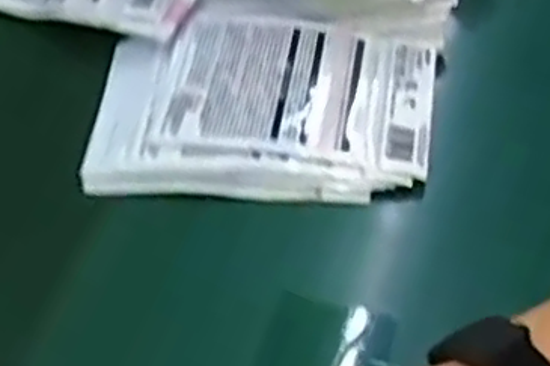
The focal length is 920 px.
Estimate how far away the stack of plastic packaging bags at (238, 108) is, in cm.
48.4
